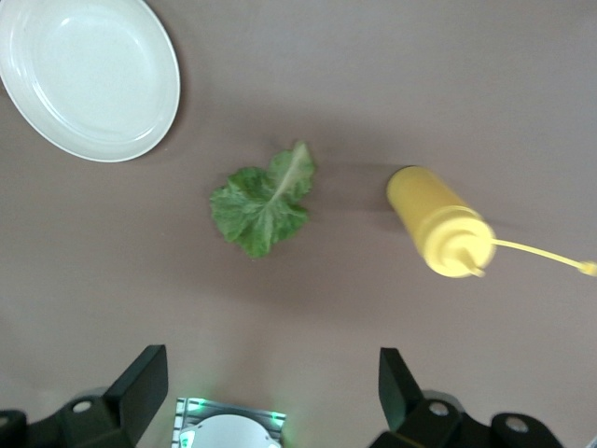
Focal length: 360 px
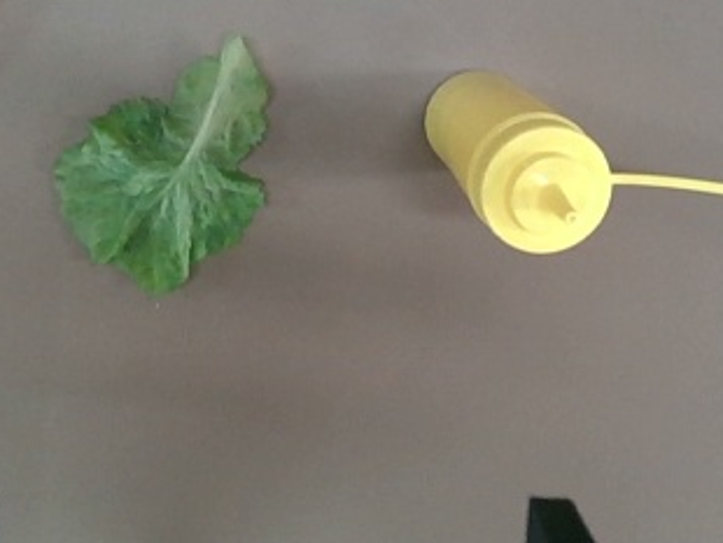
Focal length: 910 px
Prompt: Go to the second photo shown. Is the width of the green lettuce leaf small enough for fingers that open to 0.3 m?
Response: Yes

